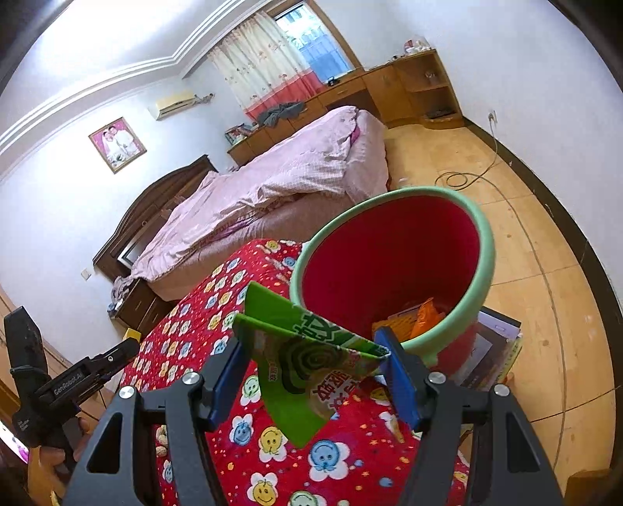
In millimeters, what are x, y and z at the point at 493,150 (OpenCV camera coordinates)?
(1280, -850, 1168)

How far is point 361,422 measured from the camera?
0.526 ft

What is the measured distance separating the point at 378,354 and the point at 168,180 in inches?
120.09

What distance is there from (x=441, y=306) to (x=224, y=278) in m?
0.44

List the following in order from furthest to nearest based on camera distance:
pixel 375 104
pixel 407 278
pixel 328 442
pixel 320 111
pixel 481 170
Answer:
pixel 320 111 → pixel 375 104 → pixel 481 170 → pixel 407 278 → pixel 328 442

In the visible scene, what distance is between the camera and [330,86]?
246.2 cm

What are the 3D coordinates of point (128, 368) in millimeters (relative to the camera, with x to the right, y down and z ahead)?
(-524, 279, 488)

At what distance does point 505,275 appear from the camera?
2.198ft

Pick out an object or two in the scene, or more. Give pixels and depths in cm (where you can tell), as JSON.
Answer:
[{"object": "flattened green carton", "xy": [308, 350], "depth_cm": 9.0}, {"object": "cable", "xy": [463, 177]}, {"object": "red bin", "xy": [393, 273], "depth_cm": 40.0}]

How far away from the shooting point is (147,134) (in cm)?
212.3

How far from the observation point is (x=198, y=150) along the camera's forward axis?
2828 mm

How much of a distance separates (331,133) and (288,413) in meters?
1.37

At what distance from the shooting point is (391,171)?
5.490 ft

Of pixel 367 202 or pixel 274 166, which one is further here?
pixel 274 166

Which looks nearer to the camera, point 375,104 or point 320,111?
point 375,104

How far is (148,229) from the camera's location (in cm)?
205.4

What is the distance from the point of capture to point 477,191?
1030 millimetres

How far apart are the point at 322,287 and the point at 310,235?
0.60m
